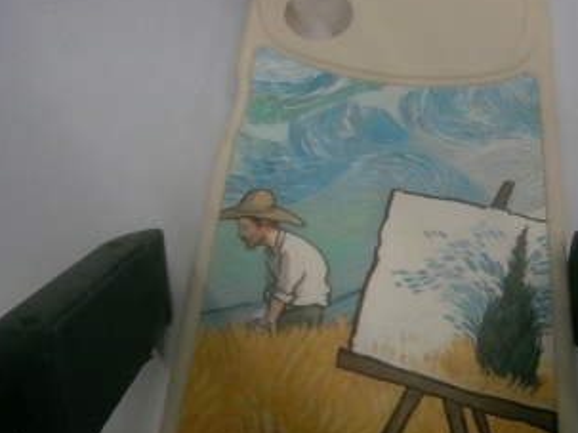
Q1. Find the depth of the case at (378, 273). I need it in inches. No need to be exact.
A1. Roughly 3 inches from the viewpoint.

Q2. Find the depth of point (121, 369). I need it in inches. No need to be exact.
A2. Roughly 3 inches from the viewpoint.

Q3. Find the depth of point (73, 100). I need it in inches. No need to be exact.
A3. Roughly 5 inches from the viewpoint.

